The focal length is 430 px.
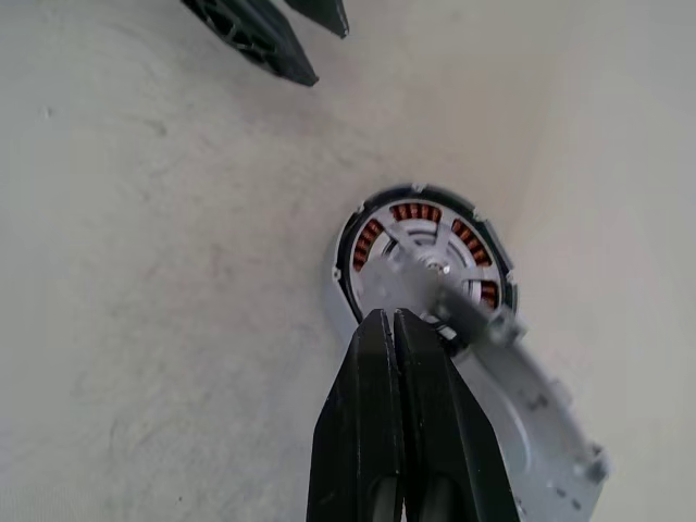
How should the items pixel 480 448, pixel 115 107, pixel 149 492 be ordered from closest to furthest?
pixel 480 448, pixel 149 492, pixel 115 107

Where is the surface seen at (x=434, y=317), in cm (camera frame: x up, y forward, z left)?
(-1.8, 13.2, -2.8)

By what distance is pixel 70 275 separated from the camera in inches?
6.83

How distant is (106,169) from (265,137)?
0.250 ft

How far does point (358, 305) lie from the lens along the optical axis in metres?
0.18

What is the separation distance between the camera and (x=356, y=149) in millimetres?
236

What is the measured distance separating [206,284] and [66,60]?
0.404ft

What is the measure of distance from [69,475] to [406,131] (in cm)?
22.6

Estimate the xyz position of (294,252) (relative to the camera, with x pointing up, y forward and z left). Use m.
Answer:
(0.002, 0.202, 0.023)

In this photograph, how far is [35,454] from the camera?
0.495ft

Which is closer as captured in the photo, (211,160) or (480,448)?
(480,448)

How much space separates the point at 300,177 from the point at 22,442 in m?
0.16

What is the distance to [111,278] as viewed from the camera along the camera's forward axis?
0.18 metres

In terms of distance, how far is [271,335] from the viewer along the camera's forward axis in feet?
0.61

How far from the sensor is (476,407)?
0.07 metres

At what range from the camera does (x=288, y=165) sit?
0.22m

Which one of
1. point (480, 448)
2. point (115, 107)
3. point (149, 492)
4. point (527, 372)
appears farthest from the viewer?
point (115, 107)

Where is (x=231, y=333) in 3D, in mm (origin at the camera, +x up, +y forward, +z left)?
(-32, 181, 47)

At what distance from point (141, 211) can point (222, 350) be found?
0.07m

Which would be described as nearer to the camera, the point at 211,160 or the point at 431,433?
the point at 431,433

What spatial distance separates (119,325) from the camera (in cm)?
17.4

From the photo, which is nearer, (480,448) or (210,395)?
(480,448)

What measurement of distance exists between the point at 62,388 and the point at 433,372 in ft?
0.50
